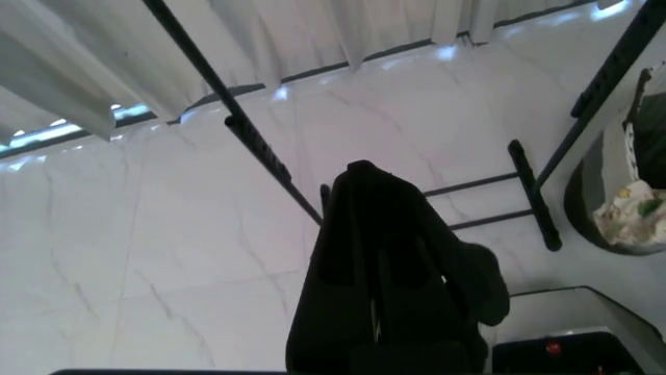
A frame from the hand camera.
(1) Find the depth of the spot at column 442, row 43. Measure in meters. Return JSON.
Solution: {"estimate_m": 1.45}
(2) I need to know which is nearer the camera, the spot at column 127, row 230 or the spot at column 462, row 160. Return JSON.
Solution: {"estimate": "spot at column 462, row 160"}
(3) From the camera, how far is the spot at column 152, row 218? Measure in meters. Return JSON.
Solution: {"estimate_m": 1.47}
(4) Compute the depth of the spot at column 126, row 65 in camera coordinates. Measure in meters. Return JSON.
Solution: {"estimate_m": 1.38}
(5) From the camera, how far is the spot at column 207, row 143? Measure in meters. Return JSON.
Solution: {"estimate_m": 1.57}
(6) How far is it from the spot at column 173, row 199 over to the spot at column 442, row 43? Measure in meters. Return JSON.
Solution: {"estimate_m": 1.36}
(7) How far into the scene is the spot at column 173, row 199, counting from the camera? Measure in meters. Return JSON.
Solution: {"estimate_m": 1.49}
